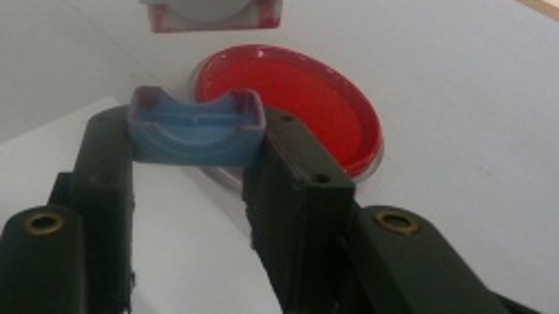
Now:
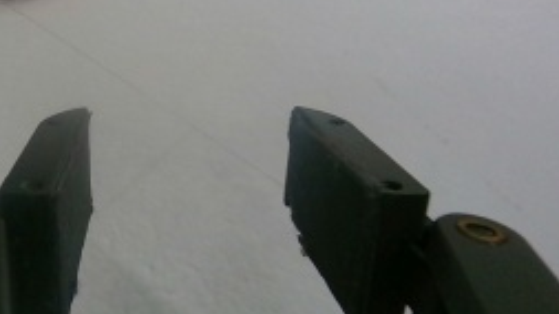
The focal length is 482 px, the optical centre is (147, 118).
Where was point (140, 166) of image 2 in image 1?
out of view
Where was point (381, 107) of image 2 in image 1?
out of view
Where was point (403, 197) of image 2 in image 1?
on the gripper
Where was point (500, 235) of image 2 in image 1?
on the gripper
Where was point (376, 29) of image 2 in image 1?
out of view
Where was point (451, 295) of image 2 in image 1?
on the gripper
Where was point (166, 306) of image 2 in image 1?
out of view
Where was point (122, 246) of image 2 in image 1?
out of view
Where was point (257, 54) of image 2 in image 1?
out of view
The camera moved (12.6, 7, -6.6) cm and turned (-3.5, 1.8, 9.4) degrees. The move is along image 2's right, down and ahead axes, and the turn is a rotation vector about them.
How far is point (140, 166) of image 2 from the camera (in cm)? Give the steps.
Same point in image 1: out of view, so can't triangulate
Depth ≈ 17.8 cm
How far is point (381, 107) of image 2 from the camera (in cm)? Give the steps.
Same point in image 1: out of view, so can't triangulate
Depth ≈ 21.2 cm
